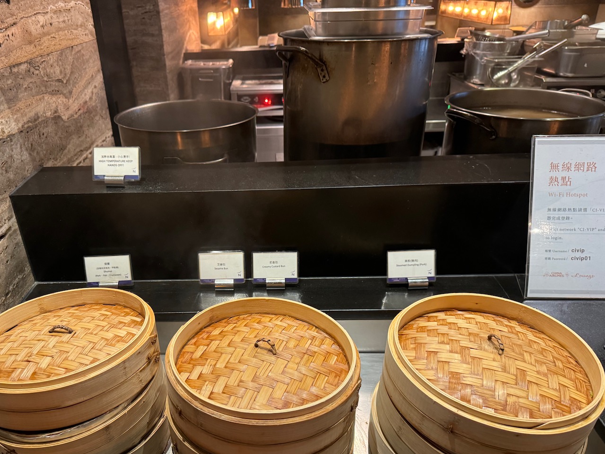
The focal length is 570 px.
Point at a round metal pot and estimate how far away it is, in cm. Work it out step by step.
Pixel: (355, 94)
Opposite edges: (283, 109), (429, 82)
Apparent span = √((429 - 283)² + (109 - 82)²) = 148 px
Actual span ≈ 38.1 cm
Depth = focal length · actual span / apparent span = 570 · 38.1 / 148 = 146.7 cm
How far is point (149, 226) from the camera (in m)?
1.393
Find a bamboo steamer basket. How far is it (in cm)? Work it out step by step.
Pixel: (488, 434)
Opposite edges: (392, 402), (574, 453)
Apparent span = √((574 - 392)² + (453 - 402)²) = 189 px
Actual span ≈ 28.6 cm
Depth = focal length · actual span / apparent span = 570 · 28.6 / 189 = 86.3 cm
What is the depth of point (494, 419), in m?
0.838
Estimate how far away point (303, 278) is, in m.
1.457
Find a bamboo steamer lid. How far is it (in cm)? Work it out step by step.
Pixel: (497, 360)
Opposite edges: (391, 326), (604, 394)
Apparent span = √((604 - 391)² + (394 - 326)²) = 224 px
Actual span ≈ 37.0 cm
Depth = focal length · actual span / apparent span = 570 · 37.0 / 224 = 94.2 cm
